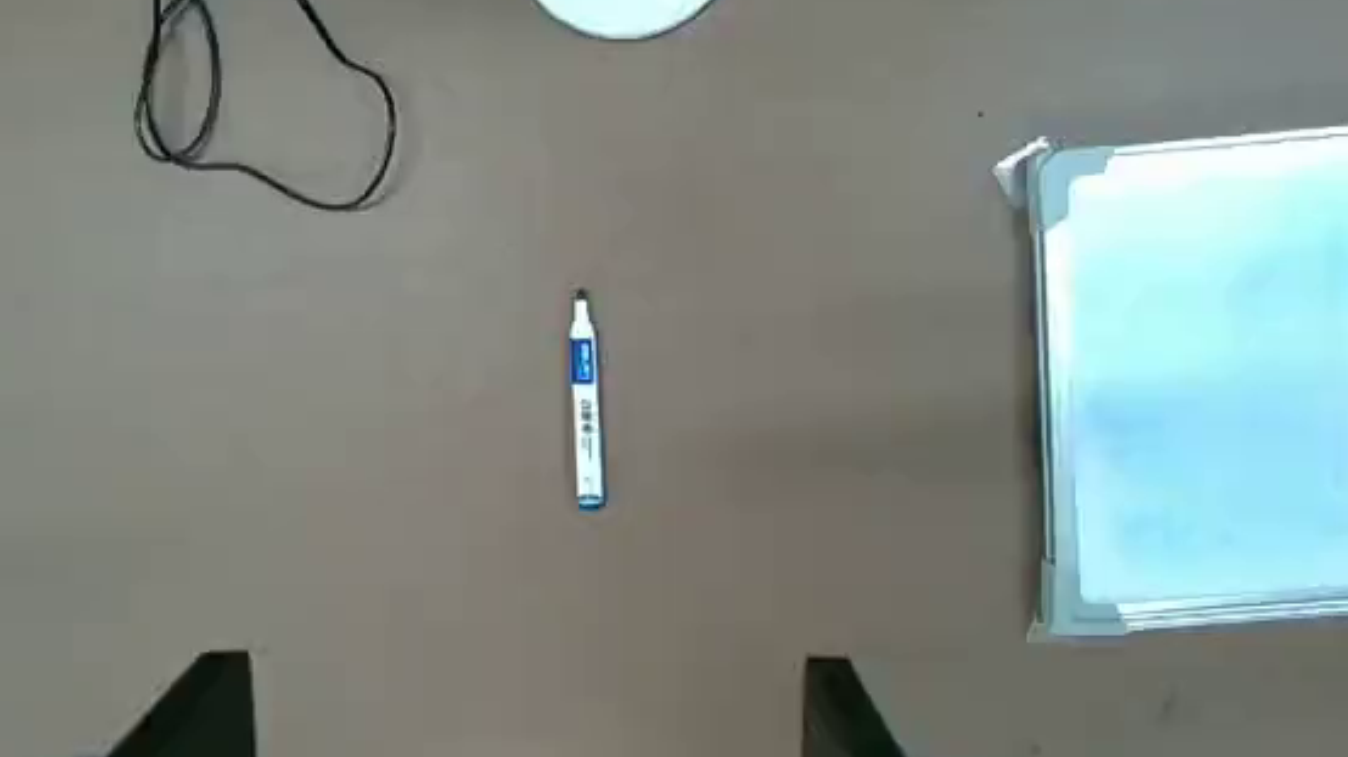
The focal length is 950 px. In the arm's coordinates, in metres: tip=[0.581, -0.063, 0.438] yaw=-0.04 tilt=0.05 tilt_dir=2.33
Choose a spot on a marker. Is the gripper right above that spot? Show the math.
Marker: at (587, 407)
Spot straight below the gripper: (607, 381)
Gap right in the picture ≈ -0.012 m
Gap up in the picture ≈ -0.016 m
Picture right, in the arm's axes = (cos(yaw), sin(yaw)) = (cos(-0.04), sin(-0.04)) = (0.999, -0.040)
Picture up, in the arm's axes = (-sin(yaw), cos(yaw)) = (0.040, 0.999)
Move = gap right * picture right + gap up * picture up = -0.012 * (0.999, -0.040) + (-0.016) * (0.040, 0.999) = (-0.013, -0.016) m
Goal = tip + move = (0.581, -0.063) + (-0.013, -0.016) = (0.568, -0.079) m
Length of the move = sqrt((-0.013)^2 + (-0.016)^2) = 0.021 m
Lined up (within 0.02 m)? 0.021 >= 0.02, so no
